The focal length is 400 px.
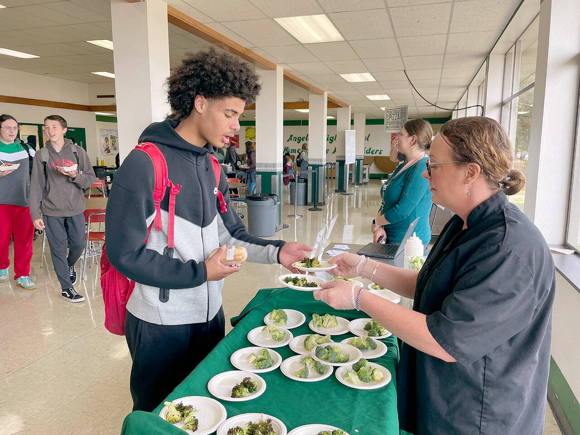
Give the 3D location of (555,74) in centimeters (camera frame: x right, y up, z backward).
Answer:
(201, 109, -301)

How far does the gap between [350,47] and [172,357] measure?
589 cm

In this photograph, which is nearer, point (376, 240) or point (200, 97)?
point (200, 97)

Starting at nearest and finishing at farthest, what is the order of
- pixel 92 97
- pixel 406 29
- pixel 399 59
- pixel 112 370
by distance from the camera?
pixel 112 370
pixel 406 29
pixel 399 59
pixel 92 97

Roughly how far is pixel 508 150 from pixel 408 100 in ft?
41.3

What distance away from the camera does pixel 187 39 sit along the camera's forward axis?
634cm

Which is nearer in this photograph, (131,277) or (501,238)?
(501,238)

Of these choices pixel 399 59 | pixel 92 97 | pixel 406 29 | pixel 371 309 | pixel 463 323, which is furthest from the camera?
pixel 92 97

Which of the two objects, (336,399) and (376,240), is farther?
(376,240)

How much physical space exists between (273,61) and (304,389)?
6.82 meters

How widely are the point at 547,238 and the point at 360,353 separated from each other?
8.31 ft

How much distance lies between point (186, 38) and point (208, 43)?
1.11 feet

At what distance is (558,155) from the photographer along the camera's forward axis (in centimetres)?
307

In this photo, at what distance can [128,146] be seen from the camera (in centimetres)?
431

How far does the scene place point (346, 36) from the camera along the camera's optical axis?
559cm

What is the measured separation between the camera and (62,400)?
2465 mm

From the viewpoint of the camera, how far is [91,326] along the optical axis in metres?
3.50

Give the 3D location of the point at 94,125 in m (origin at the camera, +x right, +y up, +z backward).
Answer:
(-6.20, 2.92, -12.58)

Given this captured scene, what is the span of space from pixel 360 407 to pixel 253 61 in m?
6.52

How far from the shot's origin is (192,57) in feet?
4.79

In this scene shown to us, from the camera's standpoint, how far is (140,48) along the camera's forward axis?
13.5 feet

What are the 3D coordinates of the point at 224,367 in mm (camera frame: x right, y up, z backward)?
(-218, -499, -1321)

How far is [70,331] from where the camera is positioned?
3.39 m
